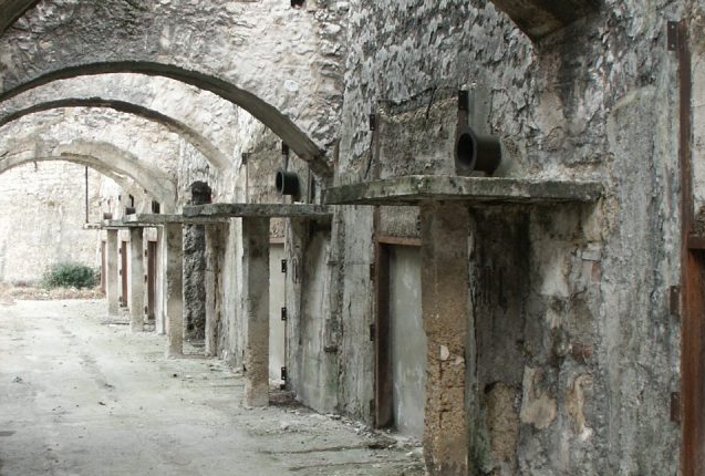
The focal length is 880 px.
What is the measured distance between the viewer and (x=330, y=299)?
8867 mm

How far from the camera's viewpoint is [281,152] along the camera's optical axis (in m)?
10.7

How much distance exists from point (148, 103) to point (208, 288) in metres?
4.25

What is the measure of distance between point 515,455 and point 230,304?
7.72 metres

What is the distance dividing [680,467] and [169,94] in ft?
27.8

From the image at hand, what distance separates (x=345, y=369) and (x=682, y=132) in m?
4.99

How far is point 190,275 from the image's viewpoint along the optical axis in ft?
52.0

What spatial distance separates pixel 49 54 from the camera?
788cm

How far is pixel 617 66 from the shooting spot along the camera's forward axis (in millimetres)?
4819

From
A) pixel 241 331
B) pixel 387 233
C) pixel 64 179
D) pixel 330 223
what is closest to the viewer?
pixel 387 233

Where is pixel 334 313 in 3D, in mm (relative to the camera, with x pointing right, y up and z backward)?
(-178, -759, -8773)

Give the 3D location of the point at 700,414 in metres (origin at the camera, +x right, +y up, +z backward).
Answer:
(1.66, -0.84, -4.24)

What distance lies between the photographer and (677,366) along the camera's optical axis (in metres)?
4.30

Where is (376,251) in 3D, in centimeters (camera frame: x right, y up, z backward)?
(22, -12, -789)

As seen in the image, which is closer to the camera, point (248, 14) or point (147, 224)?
point (248, 14)

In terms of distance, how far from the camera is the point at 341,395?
867cm

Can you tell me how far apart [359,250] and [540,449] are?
3.29m

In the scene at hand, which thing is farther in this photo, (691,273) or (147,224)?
(147,224)

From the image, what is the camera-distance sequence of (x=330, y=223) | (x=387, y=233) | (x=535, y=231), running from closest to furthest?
(x=535, y=231), (x=387, y=233), (x=330, y=223)

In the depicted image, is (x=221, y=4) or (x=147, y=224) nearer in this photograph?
(x=221, y=4)

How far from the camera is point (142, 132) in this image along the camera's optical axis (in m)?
15.4

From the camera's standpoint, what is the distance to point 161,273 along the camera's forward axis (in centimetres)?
1705

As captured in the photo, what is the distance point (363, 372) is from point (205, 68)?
332 centimetres
